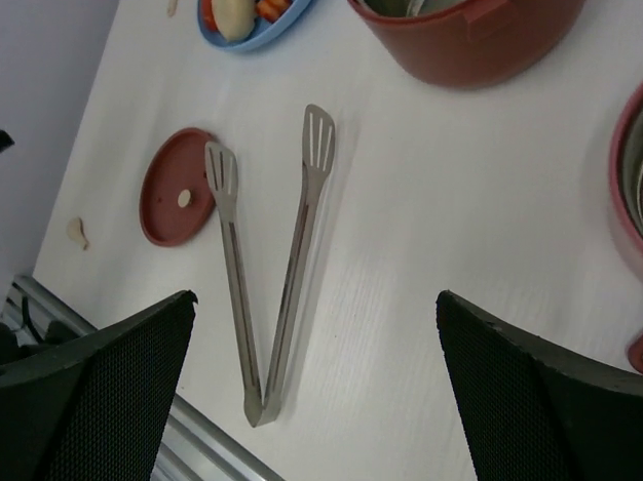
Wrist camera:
Q: Need to know the nearer one: the spot at (58,162) or the spot at (615,190).
(A) the spot at (615,190) (B) the spot at (58,162)
A: A
Q: Need to know the nearer one: the spot at (479,341) or the spot at (254,362).
(A) the spot at (254,362) (B) the spot at (479,341)
A: B
